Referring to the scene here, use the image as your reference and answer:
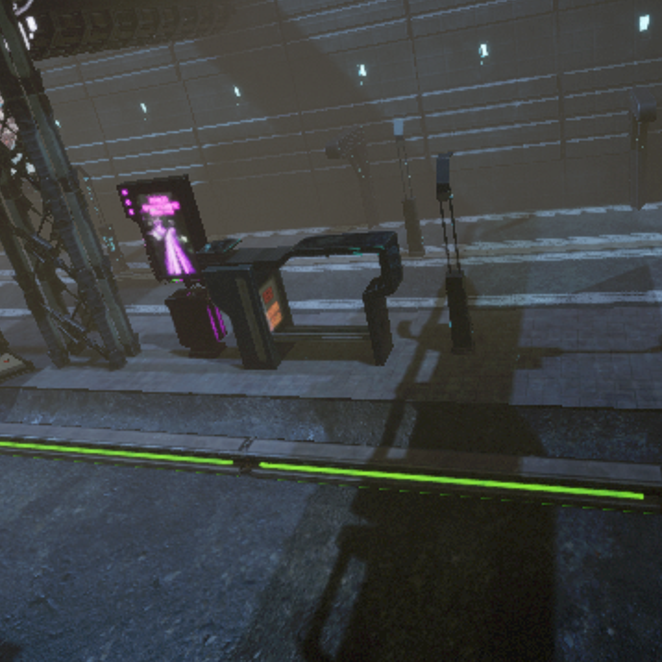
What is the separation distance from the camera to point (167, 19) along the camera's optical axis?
22.0 m

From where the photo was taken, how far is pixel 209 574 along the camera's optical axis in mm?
13605

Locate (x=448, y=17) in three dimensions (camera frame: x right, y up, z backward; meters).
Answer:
(4.95, 13.20, -23.42)

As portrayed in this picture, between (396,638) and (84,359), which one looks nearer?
(396,638)

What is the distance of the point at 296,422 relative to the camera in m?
17.0

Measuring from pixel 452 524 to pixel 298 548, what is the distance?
3426mm

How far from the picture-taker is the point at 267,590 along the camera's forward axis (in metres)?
12.9

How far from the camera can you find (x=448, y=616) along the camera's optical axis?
11.4m

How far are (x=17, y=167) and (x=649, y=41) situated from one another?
2311cm

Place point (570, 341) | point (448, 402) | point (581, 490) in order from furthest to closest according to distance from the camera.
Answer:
point (570, 341)
point (448, 402)
point (581, 490)

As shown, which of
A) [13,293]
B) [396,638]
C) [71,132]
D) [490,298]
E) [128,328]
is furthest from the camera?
[71,132]

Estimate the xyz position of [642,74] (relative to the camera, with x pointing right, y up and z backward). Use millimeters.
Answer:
(12426, 10236, -22044)

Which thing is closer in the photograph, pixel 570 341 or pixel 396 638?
pixel 396 638

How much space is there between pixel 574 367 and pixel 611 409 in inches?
73.9

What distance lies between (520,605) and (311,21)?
24.1 metres

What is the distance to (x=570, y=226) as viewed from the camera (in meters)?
23.9

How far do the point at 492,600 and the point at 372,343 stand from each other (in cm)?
757

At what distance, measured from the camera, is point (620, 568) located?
11.5 m

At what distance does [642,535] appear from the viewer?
11.9m

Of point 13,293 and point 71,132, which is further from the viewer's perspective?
point 71,132

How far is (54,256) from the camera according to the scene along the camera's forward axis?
2069cm

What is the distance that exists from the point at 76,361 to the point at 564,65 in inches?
879

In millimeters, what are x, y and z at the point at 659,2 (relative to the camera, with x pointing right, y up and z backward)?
(12534, 12545, -20819)
